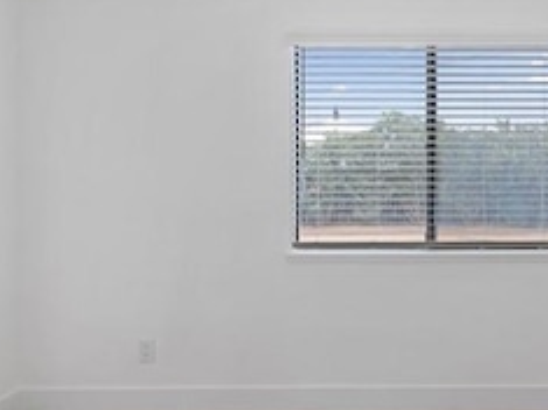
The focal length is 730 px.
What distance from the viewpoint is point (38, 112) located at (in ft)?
14.3

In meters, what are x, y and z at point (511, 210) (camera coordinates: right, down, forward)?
(1.35, 0.03, 3.99)

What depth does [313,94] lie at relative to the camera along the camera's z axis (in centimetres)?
420

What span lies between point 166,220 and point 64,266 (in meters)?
0.61

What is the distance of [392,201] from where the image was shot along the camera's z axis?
412 cm

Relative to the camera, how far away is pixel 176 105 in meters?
4.24

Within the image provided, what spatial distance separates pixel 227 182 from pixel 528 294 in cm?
178

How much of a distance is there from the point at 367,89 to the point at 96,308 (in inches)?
75.3

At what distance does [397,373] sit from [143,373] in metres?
1.40

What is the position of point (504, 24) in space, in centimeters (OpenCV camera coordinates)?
(128, -101, 390)

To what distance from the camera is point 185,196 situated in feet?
13.9

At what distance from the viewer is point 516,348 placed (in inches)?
154

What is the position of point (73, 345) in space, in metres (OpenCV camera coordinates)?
(-1.04, 0.77, 4.36)

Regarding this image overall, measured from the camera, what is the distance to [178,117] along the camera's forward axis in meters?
4.23

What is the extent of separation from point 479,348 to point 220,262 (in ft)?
4.96

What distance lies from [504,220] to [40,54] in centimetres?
270

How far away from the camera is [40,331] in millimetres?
4398

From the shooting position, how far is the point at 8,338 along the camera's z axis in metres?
4.34
